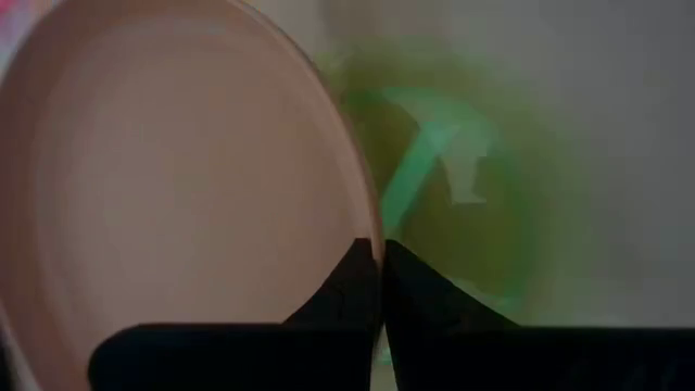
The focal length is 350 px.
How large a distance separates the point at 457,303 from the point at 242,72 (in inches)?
4.11

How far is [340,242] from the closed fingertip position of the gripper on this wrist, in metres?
0.02

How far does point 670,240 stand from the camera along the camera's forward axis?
0.11 metres

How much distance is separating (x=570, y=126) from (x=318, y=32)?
11.4 centimetres

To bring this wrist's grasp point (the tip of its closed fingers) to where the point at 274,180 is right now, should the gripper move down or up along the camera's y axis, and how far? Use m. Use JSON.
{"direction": "up", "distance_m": 0.026}

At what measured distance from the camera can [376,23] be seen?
5.96 inches

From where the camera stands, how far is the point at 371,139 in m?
0.15

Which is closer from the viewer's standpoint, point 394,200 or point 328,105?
point 328,105

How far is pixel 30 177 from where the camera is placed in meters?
0.16

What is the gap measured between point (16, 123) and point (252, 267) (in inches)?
4.88

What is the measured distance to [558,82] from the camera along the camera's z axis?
4.86 inches

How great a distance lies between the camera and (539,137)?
0.13 metres

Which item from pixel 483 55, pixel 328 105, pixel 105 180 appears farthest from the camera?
pixel 105 180

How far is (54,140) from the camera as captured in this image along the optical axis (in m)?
0.16

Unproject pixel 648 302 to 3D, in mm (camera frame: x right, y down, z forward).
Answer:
(99, 34, 115)

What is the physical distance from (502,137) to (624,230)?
0.05 metres

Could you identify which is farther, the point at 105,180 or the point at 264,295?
the point at 105,180

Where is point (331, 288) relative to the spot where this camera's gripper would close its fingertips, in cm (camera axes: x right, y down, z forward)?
(-1.4, -0.1, -3.7)

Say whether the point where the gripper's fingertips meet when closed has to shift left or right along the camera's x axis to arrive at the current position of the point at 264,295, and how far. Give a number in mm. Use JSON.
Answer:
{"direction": "left", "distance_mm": 43}

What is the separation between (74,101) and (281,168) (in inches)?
4.07

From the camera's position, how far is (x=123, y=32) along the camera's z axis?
0.14 meters

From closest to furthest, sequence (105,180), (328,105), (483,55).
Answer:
(328,105)
(483,55)
(105,180)

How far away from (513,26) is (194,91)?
12.2 centimetres

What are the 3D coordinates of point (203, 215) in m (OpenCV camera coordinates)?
(-0.059, 0.007, 0.142)

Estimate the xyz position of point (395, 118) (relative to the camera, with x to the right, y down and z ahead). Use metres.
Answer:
(0.019, -0.034, 0.149)

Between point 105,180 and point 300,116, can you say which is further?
point 105,180

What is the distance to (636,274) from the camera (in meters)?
0.12
